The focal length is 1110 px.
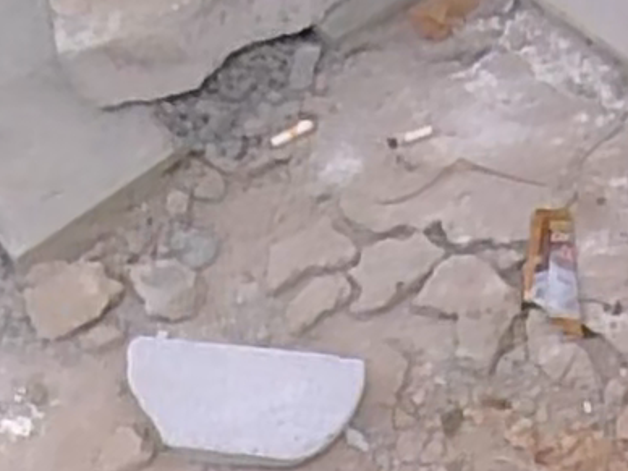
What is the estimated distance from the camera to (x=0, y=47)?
36.14 inches

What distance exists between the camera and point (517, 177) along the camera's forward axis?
80.8 centimetres

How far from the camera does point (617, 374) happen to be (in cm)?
70.1

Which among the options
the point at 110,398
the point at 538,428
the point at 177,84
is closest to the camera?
the point at 538,428

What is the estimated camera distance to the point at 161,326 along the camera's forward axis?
0.79 meters

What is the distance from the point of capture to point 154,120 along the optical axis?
86.2 cm

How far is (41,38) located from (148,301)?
254 millimetres

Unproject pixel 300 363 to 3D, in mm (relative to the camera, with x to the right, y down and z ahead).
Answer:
(-8, 83, 718)

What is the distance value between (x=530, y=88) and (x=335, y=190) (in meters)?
0.17

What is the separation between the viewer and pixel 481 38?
2.904ft

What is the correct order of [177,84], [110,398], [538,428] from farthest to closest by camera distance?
[177,84], [110,398], [538,428]

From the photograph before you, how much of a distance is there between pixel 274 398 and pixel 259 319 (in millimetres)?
83

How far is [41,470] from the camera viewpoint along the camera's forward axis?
2.444ft

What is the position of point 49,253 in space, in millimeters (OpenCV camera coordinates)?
(-190, 13, 819)

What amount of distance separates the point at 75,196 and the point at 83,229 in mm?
25

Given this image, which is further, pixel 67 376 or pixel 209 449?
pixel 67 376

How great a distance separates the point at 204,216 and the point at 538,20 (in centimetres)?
31.1

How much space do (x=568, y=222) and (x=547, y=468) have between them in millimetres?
187

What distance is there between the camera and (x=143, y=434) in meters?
0.74

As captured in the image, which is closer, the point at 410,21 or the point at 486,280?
the point at 486,280

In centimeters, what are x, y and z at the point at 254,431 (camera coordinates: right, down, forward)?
(-3.7, 12.4, 70.5)

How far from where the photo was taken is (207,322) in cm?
78.4
